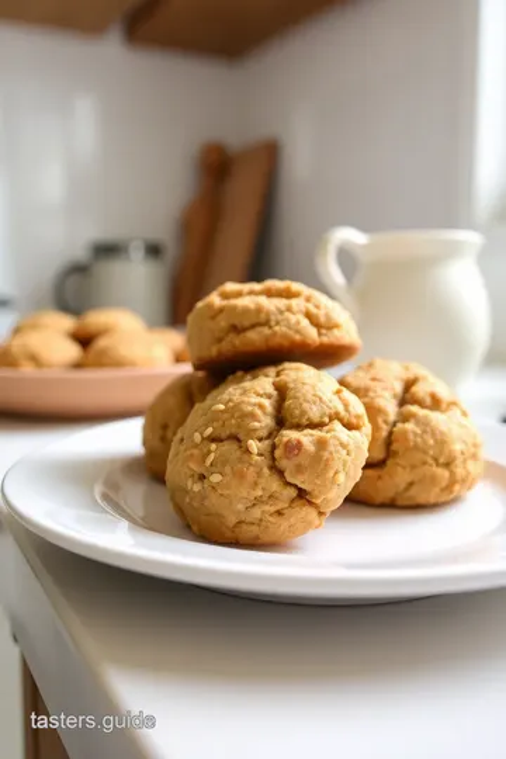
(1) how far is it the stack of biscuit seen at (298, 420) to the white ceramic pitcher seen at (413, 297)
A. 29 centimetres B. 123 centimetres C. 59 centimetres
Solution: A
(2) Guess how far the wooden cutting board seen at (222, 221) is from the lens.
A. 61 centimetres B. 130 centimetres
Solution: B
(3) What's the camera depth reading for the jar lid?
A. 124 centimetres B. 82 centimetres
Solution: A
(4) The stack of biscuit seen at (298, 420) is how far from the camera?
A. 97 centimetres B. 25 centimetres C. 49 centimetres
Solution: C
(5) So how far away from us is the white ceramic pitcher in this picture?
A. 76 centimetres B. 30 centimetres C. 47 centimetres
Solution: A
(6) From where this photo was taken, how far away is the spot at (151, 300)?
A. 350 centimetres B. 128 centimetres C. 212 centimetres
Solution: B
